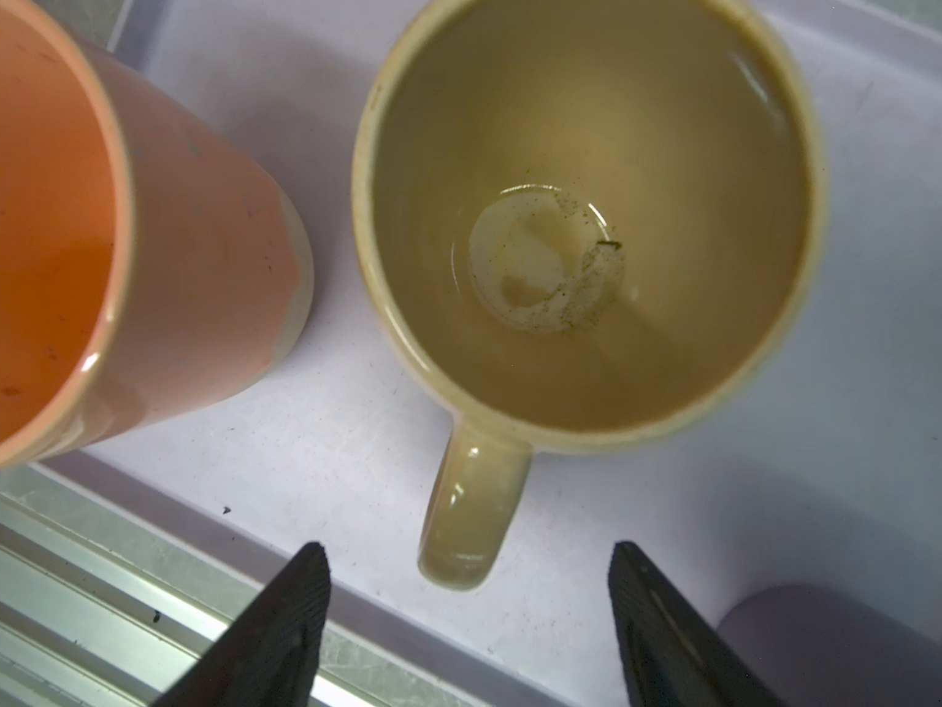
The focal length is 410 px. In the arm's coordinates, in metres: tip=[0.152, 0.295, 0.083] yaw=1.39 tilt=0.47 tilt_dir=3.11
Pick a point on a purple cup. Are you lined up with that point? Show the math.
Purple cup: at (818, 639)
Spot straight below the gripper: (472, 566)
Offset right in the image ≈ 0.107 m
Offset up in the image ≈ -0.040 m
Image right, in the arm's axes = (cos(yaw), sin(yaw)) = (cos(1.39), sin(1.39)) = (0.180, 0.984)
Image up, in the arm's axes = (-sin(yaw), cos(yaw)) = (-0.984, 0.180)
Move = offset right × image right + offset up × image up = 0.107 × (0.180, 0.984) + (-0.040) × (-0.984, 0.180) = (0.059, 0.098) m
New position = tip + move = (0.152, 0.295) + (0.059, 0.098) = (0.211, 0.393) m
Distance to move = √(0.059² + 0.098²) = 0.114 m
Lined up (within 0.02 m)? 0.114 ≥ 0.02, so no
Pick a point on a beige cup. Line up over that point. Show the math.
Beige cup: at (587, 214)
Spot straight below the gripper: (472, 566)
Offset right in the image ≈ 0.037 m
Offset up in the image ≈ 0.089 m
Image right, in the arm's axes = (cos(yaw), sin(yaw)) = (cos(1.39), sin(1.39)) = (0.180, 0.984)
Image up, in the arm's axes = (-sin(yaw), cos(yaw)) = (-0.984, 0.180)
Move = offset right × image right + offset up × image up = 0.037 × (0.180, 0.984) + 0.089 × (-0.984, 0.180) = (-0.081, 0.052) m
New position = tip + move = (0.152, 0.295) + (-0.081, 0.052) = (0.071, 0.347) m
Distance to move = √((-0.081)² + 0.052²) = 0.096 m
Lined up before the move (within 0.02 m)? 0.096 ≥ 0.02, so no
